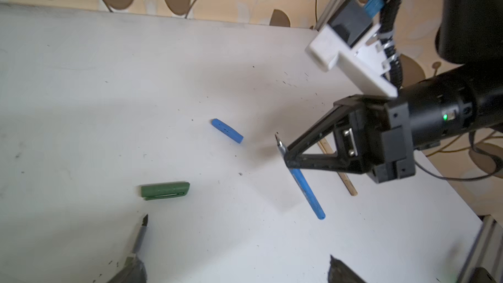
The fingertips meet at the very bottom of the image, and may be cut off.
How far the fingers are from the blue pen at column 303, row 187? Roughly is fine. Reply in plain English. Answer: Distance from the fingertips to the blue pen at column 303, row 187: 16 cm.
